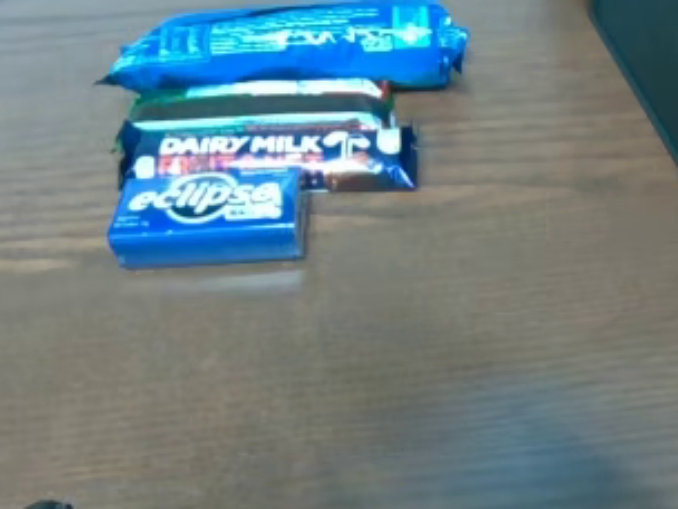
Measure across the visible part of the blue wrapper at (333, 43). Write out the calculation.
Real span ≈ 16.8 cm
Endpoints: (130, 45), (464, 43)
Span in the image = √((464 − 130)² + (45 − 43)²) = 334 px
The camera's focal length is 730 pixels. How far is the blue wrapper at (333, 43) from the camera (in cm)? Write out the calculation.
Distance = focal length × real span ÷ span in the image = 730 × 16.8 ÷ 334 = 36.7 cm
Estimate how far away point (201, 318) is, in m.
0.289
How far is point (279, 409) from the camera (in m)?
0.259
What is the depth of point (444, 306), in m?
0.286
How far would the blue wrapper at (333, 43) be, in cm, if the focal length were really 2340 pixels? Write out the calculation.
Distance = focal length × real span ÷ span in the image = 2340 × 16.8 ÷ 334 = 117.7 cm
